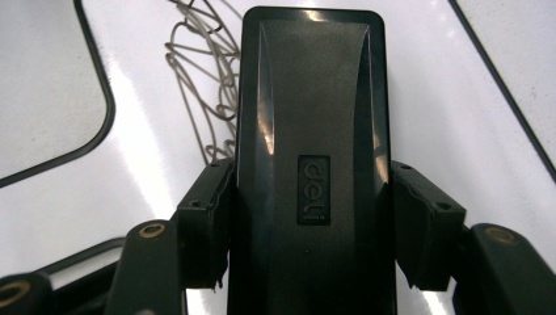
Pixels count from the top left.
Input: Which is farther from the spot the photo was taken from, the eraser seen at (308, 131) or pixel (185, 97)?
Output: pixel (185, 97)
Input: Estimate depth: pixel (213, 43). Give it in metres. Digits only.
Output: 0.126
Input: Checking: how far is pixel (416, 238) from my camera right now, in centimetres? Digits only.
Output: 6.6
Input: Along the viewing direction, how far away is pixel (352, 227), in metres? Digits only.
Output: 0.075
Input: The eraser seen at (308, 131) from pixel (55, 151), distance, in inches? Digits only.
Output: 4.3
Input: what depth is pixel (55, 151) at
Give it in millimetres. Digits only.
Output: 119
